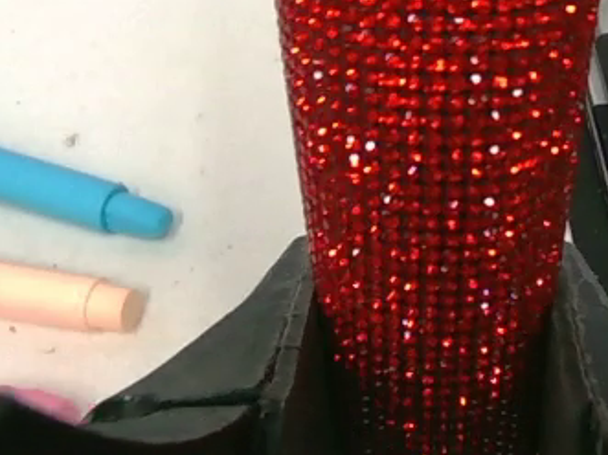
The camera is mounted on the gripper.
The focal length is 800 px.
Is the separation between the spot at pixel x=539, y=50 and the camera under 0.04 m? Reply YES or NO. NO
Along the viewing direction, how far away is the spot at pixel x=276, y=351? 0.094 m
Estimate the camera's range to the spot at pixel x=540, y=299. 0.098 m
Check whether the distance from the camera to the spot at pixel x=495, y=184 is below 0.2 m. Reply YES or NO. YES
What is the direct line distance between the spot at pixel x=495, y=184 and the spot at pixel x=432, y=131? 0.010 m
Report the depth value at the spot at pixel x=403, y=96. 0.083 m
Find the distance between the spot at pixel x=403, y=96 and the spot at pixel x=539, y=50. 0.015 m
